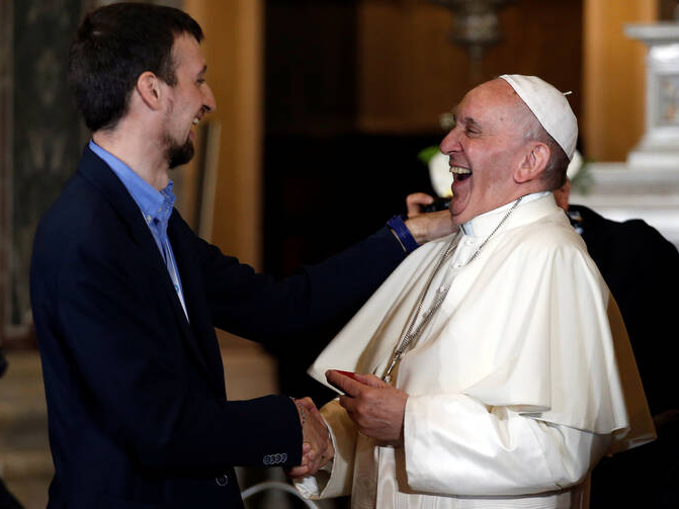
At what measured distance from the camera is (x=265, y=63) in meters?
18.8

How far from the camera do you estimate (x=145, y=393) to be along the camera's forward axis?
162 inches

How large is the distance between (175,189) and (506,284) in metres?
10.2

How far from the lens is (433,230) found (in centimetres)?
568

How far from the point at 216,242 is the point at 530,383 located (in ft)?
39.5

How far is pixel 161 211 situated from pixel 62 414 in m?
0.60

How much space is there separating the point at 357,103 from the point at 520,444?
16.2 metres

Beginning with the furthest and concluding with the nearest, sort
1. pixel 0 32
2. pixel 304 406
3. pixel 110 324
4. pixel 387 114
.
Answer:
pixel 387 114
pixel 0 32
pixel 304 406
pixel 110 324

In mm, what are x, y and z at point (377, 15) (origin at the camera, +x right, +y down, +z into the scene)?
(386, -2400, 20422)

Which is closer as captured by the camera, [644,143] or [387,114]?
[644,143]

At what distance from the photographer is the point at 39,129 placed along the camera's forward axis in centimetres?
1384

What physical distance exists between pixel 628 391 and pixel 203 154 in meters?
9.94

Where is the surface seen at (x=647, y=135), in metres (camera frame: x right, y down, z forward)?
(1.51, -0.58, 9.95)

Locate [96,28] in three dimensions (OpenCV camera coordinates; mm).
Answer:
(-535, -497, 4473)

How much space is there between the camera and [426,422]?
14.6ft

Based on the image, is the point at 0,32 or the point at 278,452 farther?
the point at 0,32

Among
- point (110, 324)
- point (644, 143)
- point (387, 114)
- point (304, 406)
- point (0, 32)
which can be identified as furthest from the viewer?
point (387, 114)

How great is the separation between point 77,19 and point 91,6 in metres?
0.15

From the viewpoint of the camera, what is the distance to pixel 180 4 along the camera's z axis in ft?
47.9

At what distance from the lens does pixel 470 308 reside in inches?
185

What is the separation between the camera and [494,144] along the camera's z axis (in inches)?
192

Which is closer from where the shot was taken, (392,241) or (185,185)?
(392,241)

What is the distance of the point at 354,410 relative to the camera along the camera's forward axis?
462 centimetres
